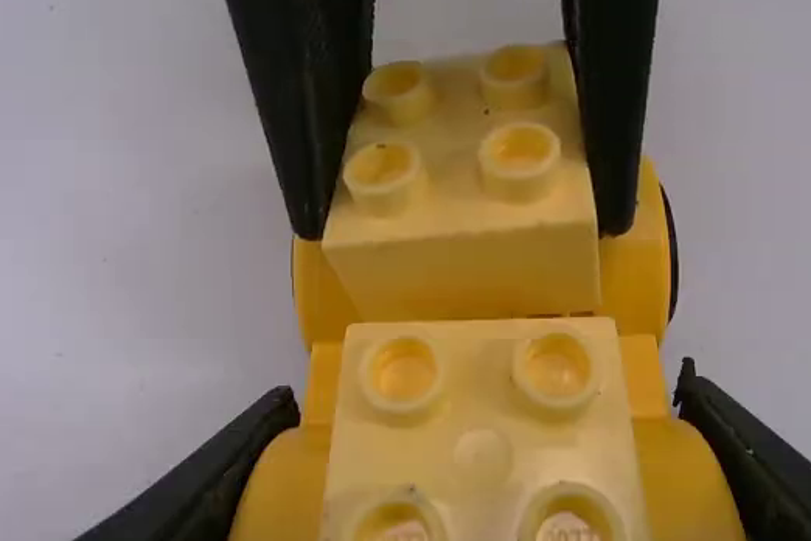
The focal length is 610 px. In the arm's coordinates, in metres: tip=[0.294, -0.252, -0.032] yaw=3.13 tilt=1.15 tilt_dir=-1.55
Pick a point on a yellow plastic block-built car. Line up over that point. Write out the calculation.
Yellow plastic block-built car: at (488, 266)
Spot straight below the gripper: (488, 415)
Offset right in the image ≈ 0.003 m
Offset up in the image ≈ 0.006 m
Image right, in the arm's axes = (cos(yaw), sin(yaw)) = (cos(3.13), sin(3.13)) = (-1.000, 0.012)
Image up, in the arm's axes = (-sin(yaw), cos(yaw)) = (-0.012, -1.000)
Move = offset right × image right + offset up × image up = 0.003 × (-1.000, 0.012) + 0.006 × (-0.012, -1.000) = (-0.003, -0.006) m
New position = tip + move = (0.294, -0.252) + (-0.003, -0.006) = (0.291, -0.258) m
Distance to move = √((-0.003)² + (-0.006)²) = 0.007 m
Already lined up (within 0.02 m)? 0.007 < 0.02, so yes
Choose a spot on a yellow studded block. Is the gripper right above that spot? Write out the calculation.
Yellow studded block: at (483, 439)
Spot straight below the gripper: (488, 415)
Offset right in the image ≈ 0.002 m
Offset up in the image ≈ -0.013 m
Image right, in the arm's axes = (cos(yaw), sin(yaw)) = (cos(3.13), sin(3.13)) = (-1.000, 0.012)
Image up, in the arm's axes = (-sin(yaw), cos(yaw)) = (-0.012, -1.000)
Move = offset right × image right + offset up × image up = 0.002 × (-1.000, 0.012) + (-0.013) × (-0.012, -1.000) = (-0.002, 0.013) m
New position = tip + move = (0.294, -0.252) + (-0.002, 0.013) = (0.292, -0.239) m
Distance to move = √((-0.002)² + 0.013²) = 0.013 m
Lined up (within 0.02 m)? 0.013 < 0.02, so yes
